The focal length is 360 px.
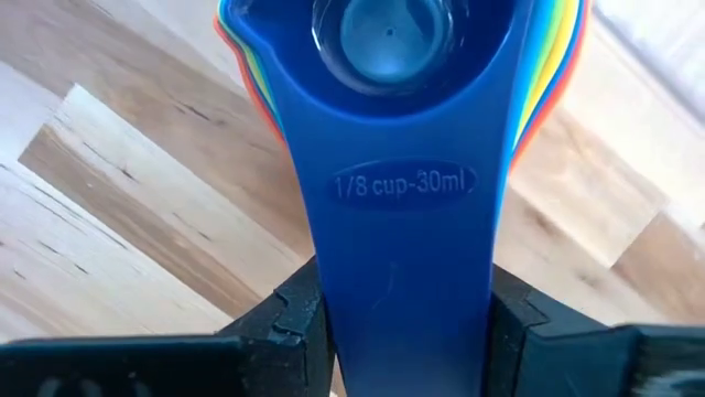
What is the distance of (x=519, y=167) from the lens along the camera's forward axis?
169 millimetres

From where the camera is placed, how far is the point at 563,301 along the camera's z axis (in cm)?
17.6

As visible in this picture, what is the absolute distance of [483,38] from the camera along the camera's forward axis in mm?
66

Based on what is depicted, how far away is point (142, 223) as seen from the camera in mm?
164

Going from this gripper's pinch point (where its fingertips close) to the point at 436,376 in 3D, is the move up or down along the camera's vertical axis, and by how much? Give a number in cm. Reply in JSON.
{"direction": "down", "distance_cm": 2.4}

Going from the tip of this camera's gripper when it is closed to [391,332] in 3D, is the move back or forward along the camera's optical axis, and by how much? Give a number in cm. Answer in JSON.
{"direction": "back", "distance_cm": 2.8}

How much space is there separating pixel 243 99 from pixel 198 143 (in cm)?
2.9

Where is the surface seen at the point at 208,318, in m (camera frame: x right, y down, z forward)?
(-0.072, 0.056, 0.169)

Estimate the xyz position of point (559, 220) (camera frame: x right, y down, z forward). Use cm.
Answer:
(9.7, 1.0, 17.2)

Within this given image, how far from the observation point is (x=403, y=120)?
2.60 inches

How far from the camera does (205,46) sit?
15.8 cm

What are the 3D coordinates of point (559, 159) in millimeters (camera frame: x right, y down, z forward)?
(95, -19, 169)

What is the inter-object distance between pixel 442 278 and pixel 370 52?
49 millimetres

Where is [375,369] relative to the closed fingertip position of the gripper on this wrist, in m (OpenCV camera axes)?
(-0.007, 0.023, -0.023)

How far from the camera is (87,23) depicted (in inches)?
6.11

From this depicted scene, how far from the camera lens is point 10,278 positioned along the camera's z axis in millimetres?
164

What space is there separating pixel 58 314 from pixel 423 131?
19.4 cm

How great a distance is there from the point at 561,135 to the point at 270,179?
13.8 centimetres

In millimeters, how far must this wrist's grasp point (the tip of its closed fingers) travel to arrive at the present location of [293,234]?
71

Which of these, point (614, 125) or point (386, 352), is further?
point (614, 125)

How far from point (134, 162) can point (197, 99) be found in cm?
4.1

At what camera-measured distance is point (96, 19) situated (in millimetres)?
155

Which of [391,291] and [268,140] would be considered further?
[268,140]

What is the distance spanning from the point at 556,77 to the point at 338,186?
5.3 cm
